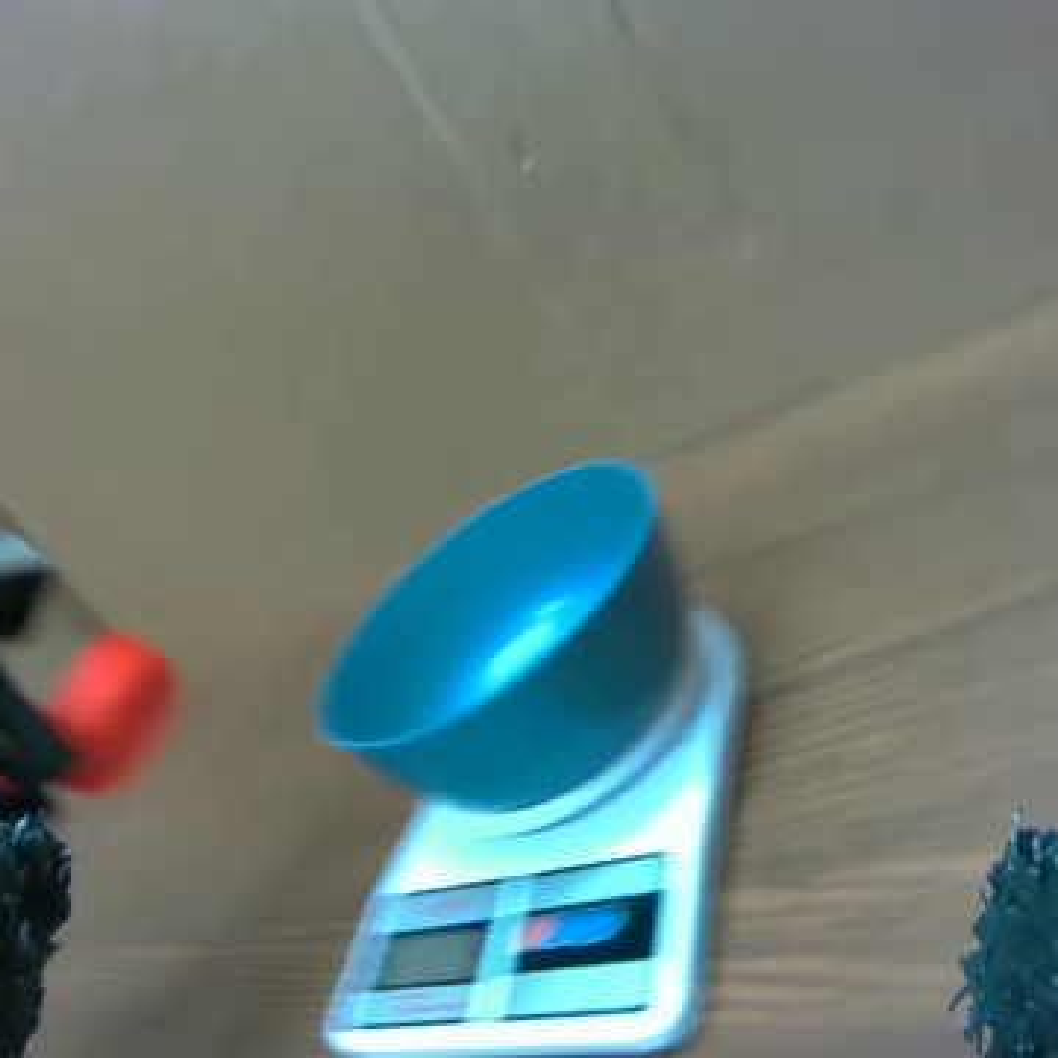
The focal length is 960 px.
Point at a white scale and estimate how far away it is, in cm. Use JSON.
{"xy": [536, 912], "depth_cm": 35.0}
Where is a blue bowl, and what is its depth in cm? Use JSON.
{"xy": [536, 706], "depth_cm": 33.0}
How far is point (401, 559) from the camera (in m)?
0.828
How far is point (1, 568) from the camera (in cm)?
38.3
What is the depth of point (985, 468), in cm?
44.5
